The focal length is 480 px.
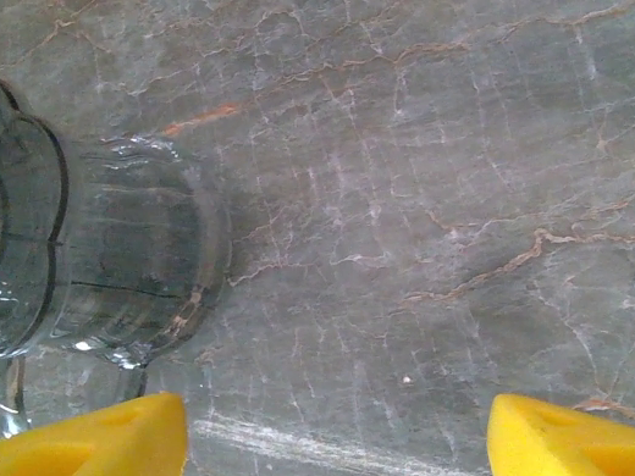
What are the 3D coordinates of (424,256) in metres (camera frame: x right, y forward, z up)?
(0.046, 0.202, -0.008)

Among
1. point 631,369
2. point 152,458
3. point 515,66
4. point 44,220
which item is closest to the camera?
point 152,458

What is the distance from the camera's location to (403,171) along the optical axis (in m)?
0.208

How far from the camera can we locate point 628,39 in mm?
182

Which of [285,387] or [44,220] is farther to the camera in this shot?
[285,387]

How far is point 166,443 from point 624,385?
16.8 centimetres

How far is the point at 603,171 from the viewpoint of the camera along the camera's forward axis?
0.182m

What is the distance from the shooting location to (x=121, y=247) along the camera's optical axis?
168 mm

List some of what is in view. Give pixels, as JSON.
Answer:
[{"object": "glass dripper", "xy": [76, 254]}]

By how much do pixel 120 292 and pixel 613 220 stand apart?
0.187 metres

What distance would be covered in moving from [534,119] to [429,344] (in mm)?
103

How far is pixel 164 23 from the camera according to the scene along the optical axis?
0.851 feet

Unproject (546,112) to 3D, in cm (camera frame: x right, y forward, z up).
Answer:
(9.4, 19.1, 5.1)

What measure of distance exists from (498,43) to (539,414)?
17.0cm

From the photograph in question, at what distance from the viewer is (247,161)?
23.5cm

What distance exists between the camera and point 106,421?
79 millimetres

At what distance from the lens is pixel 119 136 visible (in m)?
0.262

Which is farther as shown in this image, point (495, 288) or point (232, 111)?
point (232, 111)
